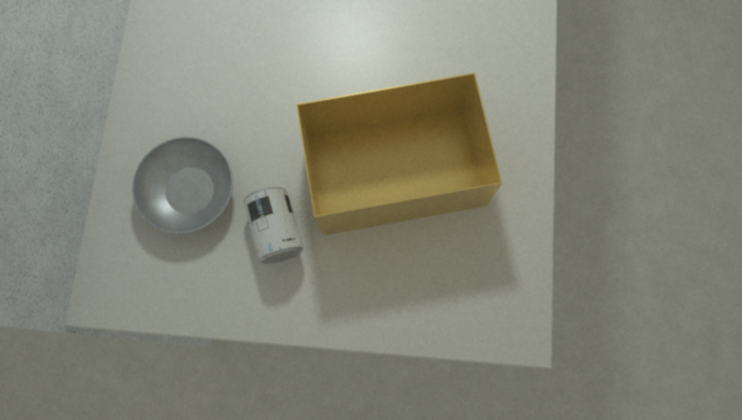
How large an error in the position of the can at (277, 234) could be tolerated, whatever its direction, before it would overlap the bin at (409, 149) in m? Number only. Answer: 0.035
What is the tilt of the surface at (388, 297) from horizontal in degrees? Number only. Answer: 0
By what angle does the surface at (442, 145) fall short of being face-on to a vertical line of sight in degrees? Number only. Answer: 0
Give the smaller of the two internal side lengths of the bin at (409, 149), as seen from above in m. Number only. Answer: 0.179
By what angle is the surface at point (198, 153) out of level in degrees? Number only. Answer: 36
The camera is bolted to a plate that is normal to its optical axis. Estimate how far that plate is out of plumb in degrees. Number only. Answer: 76
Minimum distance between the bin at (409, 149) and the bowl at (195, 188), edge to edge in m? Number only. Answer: 0.129
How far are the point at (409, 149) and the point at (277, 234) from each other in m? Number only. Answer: 0.277
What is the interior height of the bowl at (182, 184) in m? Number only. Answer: 0.038
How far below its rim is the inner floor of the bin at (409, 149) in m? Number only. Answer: 0.133
